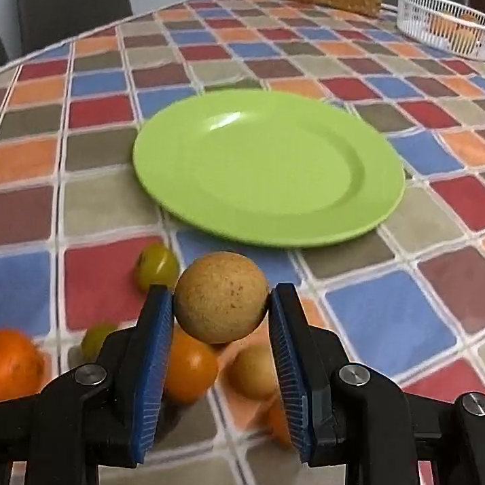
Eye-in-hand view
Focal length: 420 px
For my lab report, what is the width of the round brown fruit @ x=220, y=296? Round it.
-> 3 centimetres
camera to the plate @ x=270, y=167 distance pls
[A] 35 centimetres
[B] 24 centimetres
-> [A]
Along the viewing direction, how far away is the round brown fruit @ x=220, y=296?
[A] 6 centimetres
[B] 22 centimetres
[C] 12 centimetres
-> [C]
